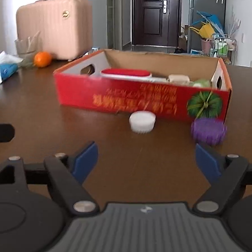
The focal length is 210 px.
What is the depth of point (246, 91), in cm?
49.6
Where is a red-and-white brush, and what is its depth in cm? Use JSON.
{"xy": [125, 72], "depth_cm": 51.1}
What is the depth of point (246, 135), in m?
0.318
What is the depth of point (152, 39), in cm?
496.4
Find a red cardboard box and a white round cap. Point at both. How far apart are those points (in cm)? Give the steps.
Red cardboard box: at (141, 95), depth ≈ 34.9 cm
White round cap: at (142, 121), depth ≈ 32.8 cm
Gap across the image ≈ 4.1 cm
Depth gap = 34.9 − 32.8 = 2.1 cm
Distance = √(gap across the image² + depth gap²) = √(4.1² + 2.1²) = 4.6 cm
